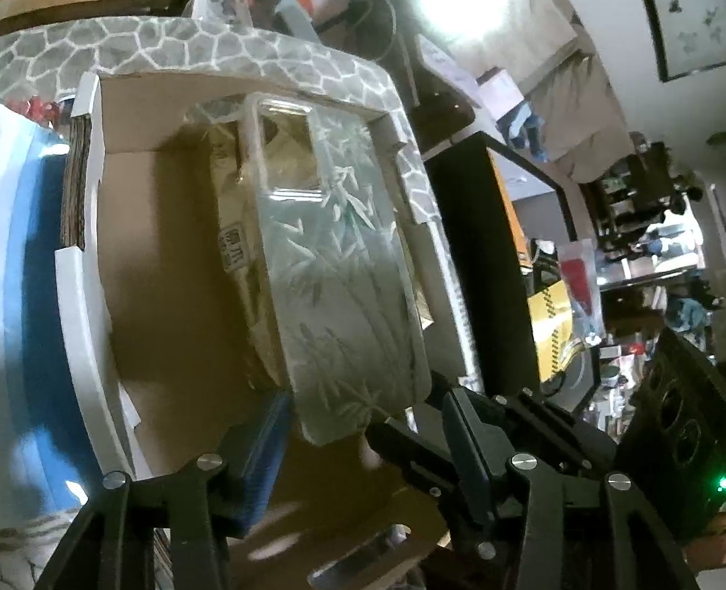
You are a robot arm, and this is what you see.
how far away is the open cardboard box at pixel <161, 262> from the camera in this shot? 0.149 meters
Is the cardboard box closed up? No, it's open.
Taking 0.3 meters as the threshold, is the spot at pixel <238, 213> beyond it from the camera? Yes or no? no
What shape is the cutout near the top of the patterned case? It is a rectangle with rounded corners.
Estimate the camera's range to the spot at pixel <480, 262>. 0.315 meters
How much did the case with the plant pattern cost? Can't tell from the photo.
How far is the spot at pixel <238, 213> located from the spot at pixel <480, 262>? 0.244 meters
